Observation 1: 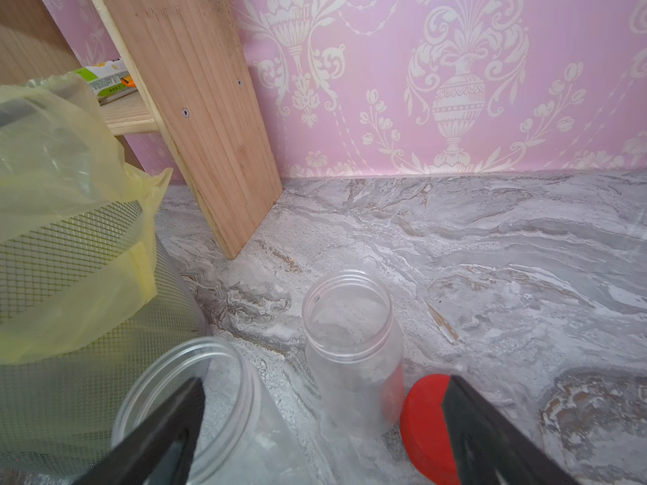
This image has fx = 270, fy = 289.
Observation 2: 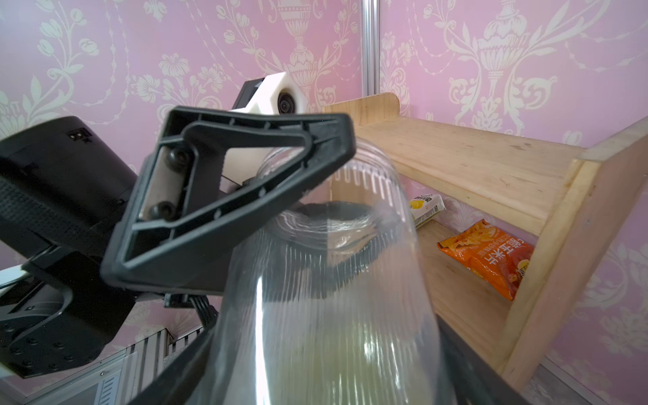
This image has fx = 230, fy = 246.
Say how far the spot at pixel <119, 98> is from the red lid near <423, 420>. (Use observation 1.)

65.4 centimeters

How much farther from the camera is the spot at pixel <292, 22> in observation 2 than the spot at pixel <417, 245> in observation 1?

13.1 centimeters

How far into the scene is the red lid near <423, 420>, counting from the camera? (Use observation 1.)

21.6 centimeters

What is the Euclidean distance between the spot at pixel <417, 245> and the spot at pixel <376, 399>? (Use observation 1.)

24.5 centimeters

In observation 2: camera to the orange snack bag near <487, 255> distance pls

37.3 centimeters

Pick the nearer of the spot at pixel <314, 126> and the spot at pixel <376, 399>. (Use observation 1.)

The spot at pixel <376, 399>

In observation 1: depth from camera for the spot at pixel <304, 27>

45.6 centimeters

